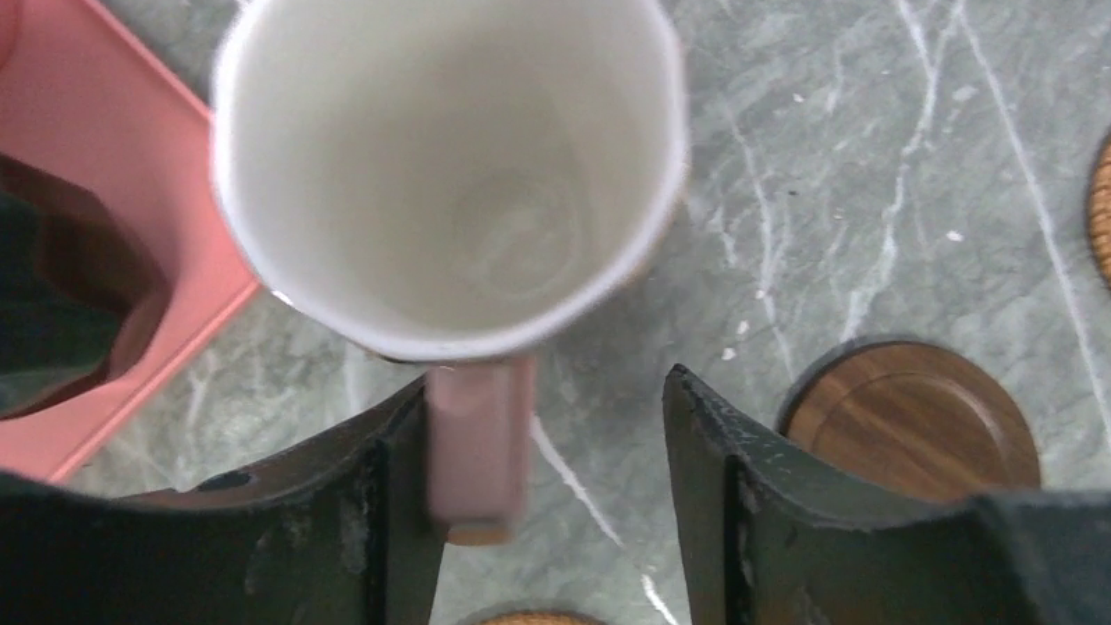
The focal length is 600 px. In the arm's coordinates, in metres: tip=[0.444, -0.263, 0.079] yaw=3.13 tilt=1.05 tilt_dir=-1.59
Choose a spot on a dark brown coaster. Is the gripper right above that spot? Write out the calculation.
Dark brown coaster: pixel (904, 415)
Where the gripper would land: (568, 379)
Offset right in the picture ≈ 0.114 m
Offset up in the picture ≈ -0.012 m
Picture right, in the arm's axes = (cos(yaw), sin(yaw)) = (cos(3.13), sin(3.13)) = (-1.000, 0.012)
Picture up, in the arm's axes = (-sin(yaw), cos(yaw)) = (-0.012, -1.000)
Move = offset right · picture right + offset up · picture up = 0.114 · (-1.000, 0.012) + (-0.012) · (-0.012, -1.000) = (-0.114, 0.013) m
New position = tip + move = (0.444, -0.263) + (-0.114, 0.013) = (0.330, -0.250) m
Distance to move = √((-0.114)² + 0.013²) = 0.115 m
Lined up (within 0.02 m)? 0.115 ≥ 0.02, so no
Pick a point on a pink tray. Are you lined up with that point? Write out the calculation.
Pink tray: pixel (105, 123)
Where the gripper would land: (568, 379)
Offset right in the picture ≈ -0.167 m
Offset up in the picture ≈ 0.088 m
Picture right, in the arm's axes = (cos(yaw), sin(yaw)) = (cos(3.13), sin(3.13)) = (-1.000, 0.012)
Picture up, in the arm's axes = (-sin(yaw), cos(yaw)) = (-0.012, -1.000)
Move = offset right · picture right + offset up · picture up = -0.167 · (-1.000, 0.012) + 0.088 · (-0.012, -1.000) = (0.166, -0.090) m
New position = tip + move = (0.444, -0.263) + (0.166, -0.090) = (0.610, -0.353) m
Distance to move = √(0.166² + (-0.090)²) = 0.189 m
Lined up (within 0.02 m)? 0.189 ≥ 0.02, so no
